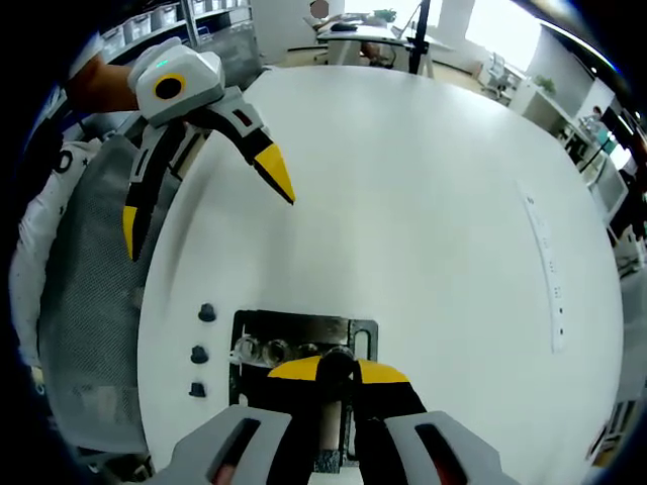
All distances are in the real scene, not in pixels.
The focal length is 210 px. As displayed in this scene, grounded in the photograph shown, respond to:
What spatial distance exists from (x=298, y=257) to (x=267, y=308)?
0.06m

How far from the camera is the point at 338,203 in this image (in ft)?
0.80

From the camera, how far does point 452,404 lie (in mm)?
155

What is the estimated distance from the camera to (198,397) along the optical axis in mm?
159

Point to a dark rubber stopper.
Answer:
(336, 362)

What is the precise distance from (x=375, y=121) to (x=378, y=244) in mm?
234

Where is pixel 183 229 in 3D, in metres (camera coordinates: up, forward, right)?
(0.035, 0.235, -0.198)

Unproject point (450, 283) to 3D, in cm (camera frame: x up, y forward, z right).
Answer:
(-2.9, 20.4, 12.6)

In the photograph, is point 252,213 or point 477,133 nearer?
point 252,213

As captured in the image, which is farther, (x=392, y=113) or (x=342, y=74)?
(x=342, y=74)

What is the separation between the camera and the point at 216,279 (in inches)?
8.24

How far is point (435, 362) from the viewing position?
17.5cm

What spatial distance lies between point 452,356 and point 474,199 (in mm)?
210

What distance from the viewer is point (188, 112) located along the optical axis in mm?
131

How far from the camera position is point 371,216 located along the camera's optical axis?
0.772 ft

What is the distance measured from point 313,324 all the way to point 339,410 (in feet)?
0.26

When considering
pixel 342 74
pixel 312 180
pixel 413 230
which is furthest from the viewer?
pixel 342 74

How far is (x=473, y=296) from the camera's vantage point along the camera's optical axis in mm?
198
